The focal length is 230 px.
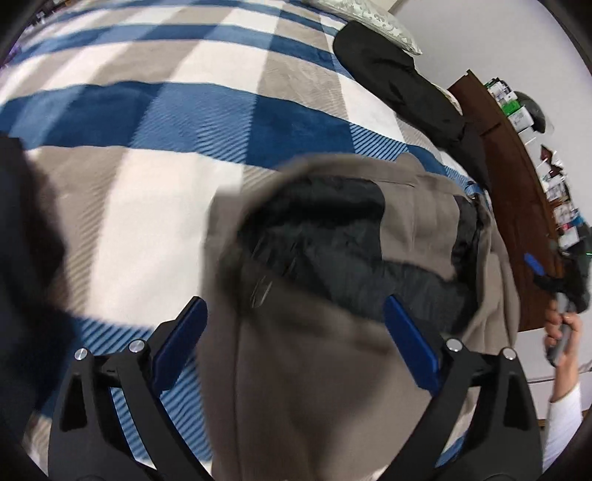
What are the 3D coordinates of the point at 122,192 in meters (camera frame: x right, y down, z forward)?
(-0.173, -0.049, 0.178)

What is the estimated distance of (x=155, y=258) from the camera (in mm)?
175

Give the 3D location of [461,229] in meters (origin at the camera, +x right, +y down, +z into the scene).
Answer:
(0.255, -0.017, 0.277)

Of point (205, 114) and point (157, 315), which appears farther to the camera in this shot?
point (205, 114)

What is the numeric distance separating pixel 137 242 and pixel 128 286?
42 millimetres

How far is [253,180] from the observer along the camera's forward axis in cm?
24.0

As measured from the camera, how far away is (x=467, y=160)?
0.48 meters

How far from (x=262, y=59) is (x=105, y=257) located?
1.395ft

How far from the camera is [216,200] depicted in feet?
0.68

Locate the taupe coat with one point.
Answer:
[315,388]

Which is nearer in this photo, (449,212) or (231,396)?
(231,396)

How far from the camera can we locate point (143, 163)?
195 millimetres

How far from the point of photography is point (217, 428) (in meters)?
0.14

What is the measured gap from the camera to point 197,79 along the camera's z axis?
0.26m

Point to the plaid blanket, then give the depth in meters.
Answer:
(155,122), 0.214 meters

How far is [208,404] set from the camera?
14.2 cm

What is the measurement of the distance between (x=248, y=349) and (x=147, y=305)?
95mm

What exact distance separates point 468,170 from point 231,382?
2.436ft
